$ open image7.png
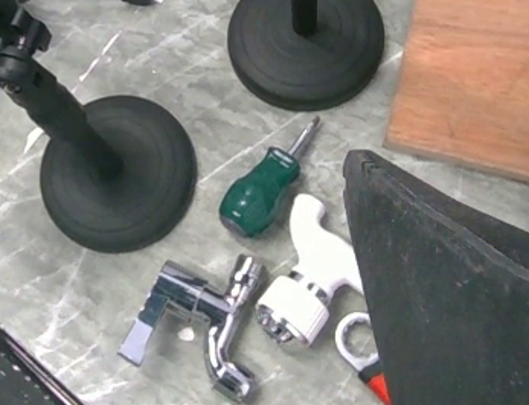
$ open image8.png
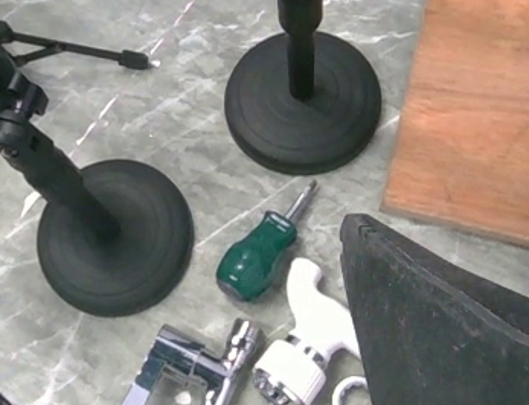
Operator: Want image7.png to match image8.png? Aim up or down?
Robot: Up.
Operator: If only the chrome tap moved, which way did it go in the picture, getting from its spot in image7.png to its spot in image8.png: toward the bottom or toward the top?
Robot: Toward the bottom.
